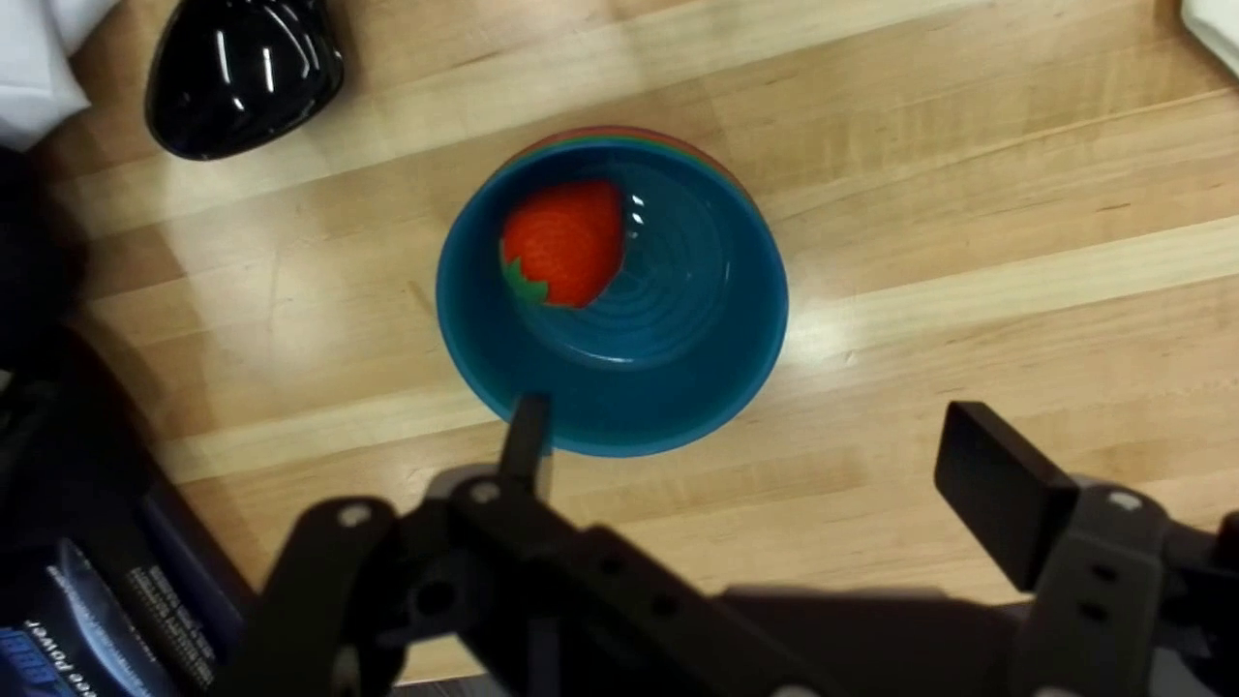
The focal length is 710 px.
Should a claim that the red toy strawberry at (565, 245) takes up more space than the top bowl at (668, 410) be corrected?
yes
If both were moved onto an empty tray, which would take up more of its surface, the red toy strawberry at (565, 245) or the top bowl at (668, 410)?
the top bowl
